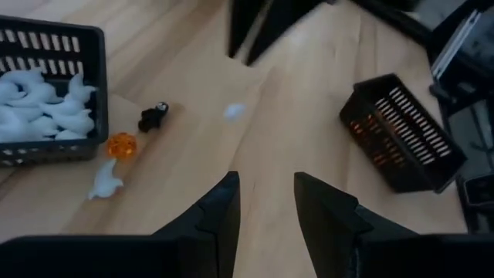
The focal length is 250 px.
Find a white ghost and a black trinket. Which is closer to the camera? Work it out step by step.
White ghost: at (104, 181), depth ~ 19.8 cm
Black trinket: at (153, 116), depth ~ 23.9 cm
Depths: 19.8 < 23.9
Answer: white ghost
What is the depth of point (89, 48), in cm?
21.5
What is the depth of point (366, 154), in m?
0.34
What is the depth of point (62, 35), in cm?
20.2
